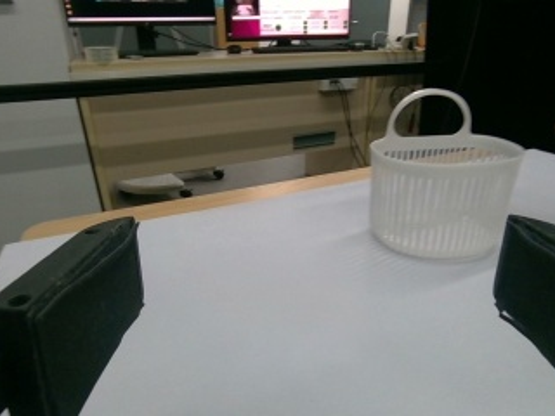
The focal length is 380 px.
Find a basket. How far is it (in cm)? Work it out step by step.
Pixel: (444, 196)
Endpoints: (372, 157), (511, 195)
Size in the image = √((511 − 372)² + (195 − 157)²) = 144 px
Physical size ≈ 12.7 cm
Depth = focal length × physical size / size in the image = 380 × 12.7 / 144 = 33.5 cm
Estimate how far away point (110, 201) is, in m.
1.42
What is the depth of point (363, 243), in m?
0.38
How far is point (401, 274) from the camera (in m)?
0.33
